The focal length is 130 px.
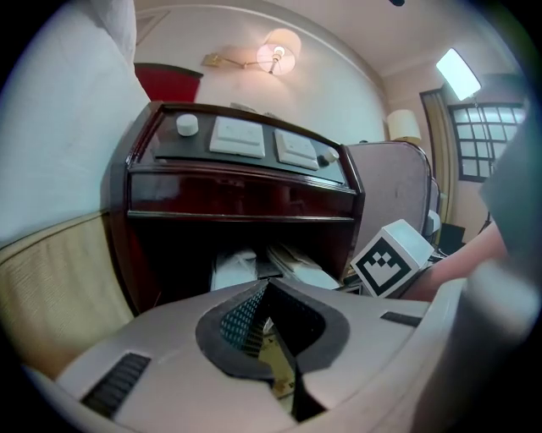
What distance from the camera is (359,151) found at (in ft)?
1.880

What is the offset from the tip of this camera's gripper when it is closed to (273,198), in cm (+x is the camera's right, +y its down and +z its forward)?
(0.2, -7.8, 9.2)

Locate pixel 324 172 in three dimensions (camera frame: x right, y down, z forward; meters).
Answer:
(0.121, -0.088, 0.251)

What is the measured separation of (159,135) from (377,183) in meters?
0.767

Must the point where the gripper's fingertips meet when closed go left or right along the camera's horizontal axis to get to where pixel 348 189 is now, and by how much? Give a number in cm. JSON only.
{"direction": "right", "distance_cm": 17.9}

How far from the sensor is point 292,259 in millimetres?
338

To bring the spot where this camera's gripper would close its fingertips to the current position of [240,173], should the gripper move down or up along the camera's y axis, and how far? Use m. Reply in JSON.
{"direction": "up", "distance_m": 0.110}

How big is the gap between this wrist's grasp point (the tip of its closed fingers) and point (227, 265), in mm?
184

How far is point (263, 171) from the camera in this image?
0.198 meters

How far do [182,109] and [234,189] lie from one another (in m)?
0.199

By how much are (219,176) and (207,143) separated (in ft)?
0.208

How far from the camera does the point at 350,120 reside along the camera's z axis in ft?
2.985

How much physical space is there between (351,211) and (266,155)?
233mm

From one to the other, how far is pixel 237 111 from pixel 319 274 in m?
0.406

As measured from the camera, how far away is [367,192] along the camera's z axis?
1.791ft

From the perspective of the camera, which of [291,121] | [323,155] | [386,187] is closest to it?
[323,155]

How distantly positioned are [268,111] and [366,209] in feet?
2.562

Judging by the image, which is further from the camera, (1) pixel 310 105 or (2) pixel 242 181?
(1) pixel 310 105

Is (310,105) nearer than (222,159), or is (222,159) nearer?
(222,159)

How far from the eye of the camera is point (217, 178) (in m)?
0.168

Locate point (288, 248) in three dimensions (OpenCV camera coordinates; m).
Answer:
(0.063, 0.106, 0.381)

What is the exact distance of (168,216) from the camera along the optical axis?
0.150 meters

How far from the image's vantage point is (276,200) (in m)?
0.204

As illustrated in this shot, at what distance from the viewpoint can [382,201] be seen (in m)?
0.465

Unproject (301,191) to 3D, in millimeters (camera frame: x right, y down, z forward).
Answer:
(60, -39, 218)

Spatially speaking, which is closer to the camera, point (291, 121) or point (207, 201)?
point (207, 201)

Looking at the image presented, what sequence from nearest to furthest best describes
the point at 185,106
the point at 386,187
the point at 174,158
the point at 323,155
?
the point at 174,158
the point at 185,106
the point at 323,155
the point at 386,187
